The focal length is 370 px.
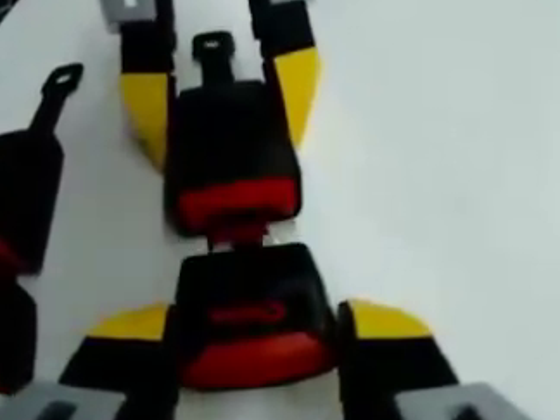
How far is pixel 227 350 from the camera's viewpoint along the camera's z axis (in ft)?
0.33

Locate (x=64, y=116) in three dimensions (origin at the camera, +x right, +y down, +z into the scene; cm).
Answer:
(-12.8, -5.2, 18.5)

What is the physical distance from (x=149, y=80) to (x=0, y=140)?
8.9cm

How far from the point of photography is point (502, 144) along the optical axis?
0.18 metres

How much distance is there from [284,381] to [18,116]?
0.22 meters

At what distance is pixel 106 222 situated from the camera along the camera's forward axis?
5.93 inches

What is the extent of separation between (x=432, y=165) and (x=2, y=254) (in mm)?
201

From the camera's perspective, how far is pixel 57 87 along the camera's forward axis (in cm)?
19.5

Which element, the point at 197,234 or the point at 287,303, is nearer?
the point at 287,303

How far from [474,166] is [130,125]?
0.615ft

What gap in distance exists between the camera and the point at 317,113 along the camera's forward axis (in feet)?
0.63

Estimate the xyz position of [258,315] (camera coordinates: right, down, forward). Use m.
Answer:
(-0.006, 0.032, 0.107)

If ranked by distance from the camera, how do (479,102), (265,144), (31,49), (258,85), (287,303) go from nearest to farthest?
1. (287,303)
2. (265,144)
3. (258,85)
4. (479,102)
5. (31,49)

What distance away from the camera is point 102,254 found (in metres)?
0.14

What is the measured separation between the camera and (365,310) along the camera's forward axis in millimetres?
104

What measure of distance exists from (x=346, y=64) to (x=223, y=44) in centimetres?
8.0

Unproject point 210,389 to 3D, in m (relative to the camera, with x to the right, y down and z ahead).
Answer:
(-0.021, 0.059, 0.107)

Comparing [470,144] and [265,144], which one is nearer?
[265,144]

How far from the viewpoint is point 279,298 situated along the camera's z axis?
0.368 feet

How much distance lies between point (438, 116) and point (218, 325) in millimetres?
167

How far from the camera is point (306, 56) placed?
0.473 feet

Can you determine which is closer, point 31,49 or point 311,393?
point 311,393

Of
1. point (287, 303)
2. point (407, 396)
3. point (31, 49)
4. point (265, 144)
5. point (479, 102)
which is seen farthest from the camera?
point (31, 49)
